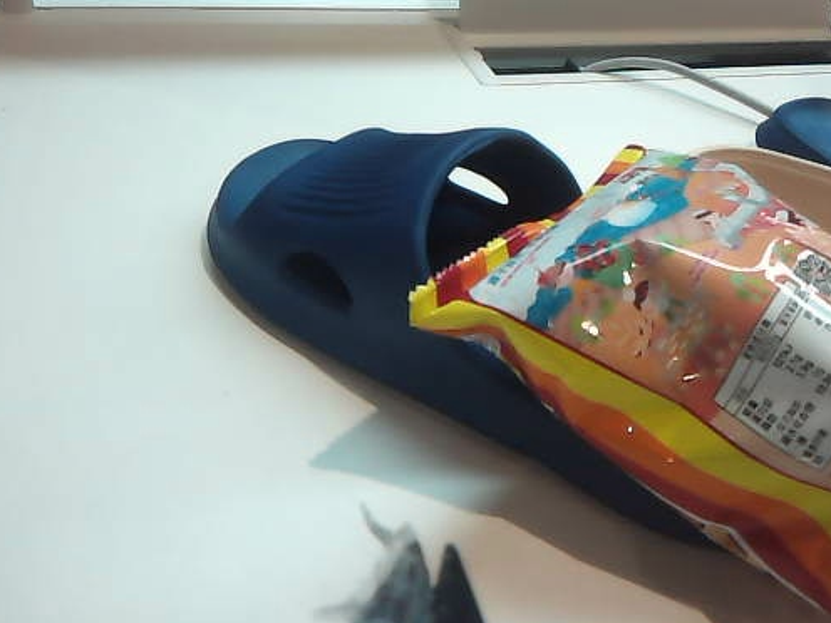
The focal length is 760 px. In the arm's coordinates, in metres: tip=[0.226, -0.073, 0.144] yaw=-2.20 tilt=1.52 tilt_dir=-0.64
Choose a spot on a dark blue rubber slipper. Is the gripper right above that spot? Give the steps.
Dark blue rubber slipper: pixel (371, 260)
Where the gripper would land: below the image
Error right in the image: about -0.034 m
Error up in the image: about 0.167 m
Image right, in the arm's axes = (cos(yaw), sin(yaw)) = (cos(-2.20), sin(-2.20)) = (-0.589, -0.808)
Image up, in the arm's axes = (-sin(yaw), cos(yaw)) = (0.808, -0.589)
Move = error right * image right + error up * image up = -0.034 * (-0.589, -0.808) + 0.167 * (0.808, -0.589) = (0.155, -0.071) m
Target = tip + move = (0.226, -0.073) + (0.155, -0.071) = (0.381, -0.144) m
Distance to move = sqrt(0.155^2 + (-0.071)^2) = 0.170 m
Lined up (within 0.02 m)? 0.170 >= 0.02, so no
